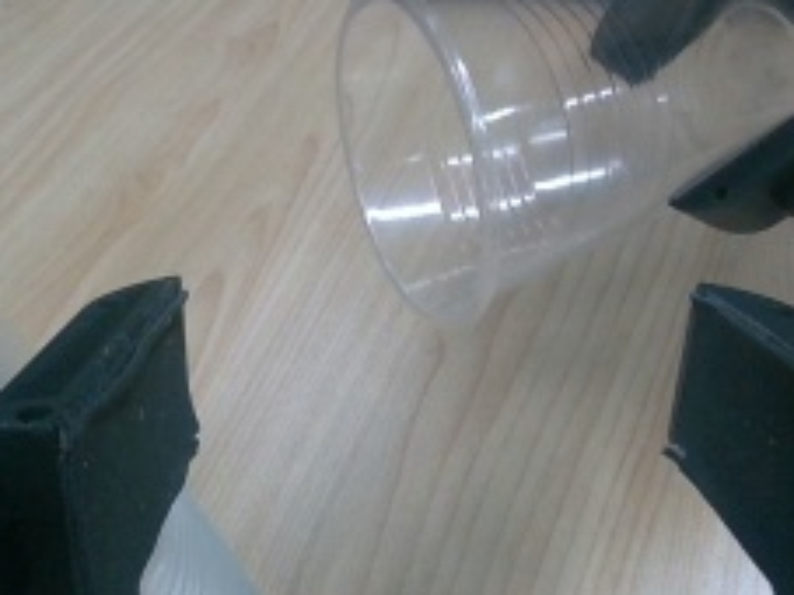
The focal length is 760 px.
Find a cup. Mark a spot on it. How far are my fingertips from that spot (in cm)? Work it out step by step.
Where the fingertips would meet: at (433, 352), depth ≈ 11.2 cm
Cup: at (540, 103), depth ≈ 13.7 cm
Ahead = object depth − fingertip depth = 13.7 − 11.2 = 2.5 cm
Right of the fingertips ≈ 2.2 cm
Down from the fingertips ≈ -4.4 cm
Straight-line distance = √(ahead² + right² + down²) = √(2.5² + 2.2² + (-4.4)²) = 5.5 cm
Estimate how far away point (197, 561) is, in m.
0.157
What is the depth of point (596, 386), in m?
0.251
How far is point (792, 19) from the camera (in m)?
0.161
